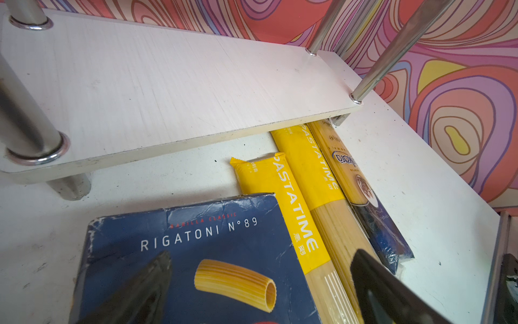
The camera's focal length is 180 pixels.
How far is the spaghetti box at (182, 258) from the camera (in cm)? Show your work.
Physical size ≈ 14.5 cm
Opposite edges: (81, 258), (297, 258)
Size in pixels = 297 − 81 = 216 px
Depth = focal length × physical size ÷ size in pixels = 180 × 14.5 ÷ 216 = 12.1 cm
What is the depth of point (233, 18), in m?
0.493
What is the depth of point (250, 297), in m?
0.128
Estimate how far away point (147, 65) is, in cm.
21.7
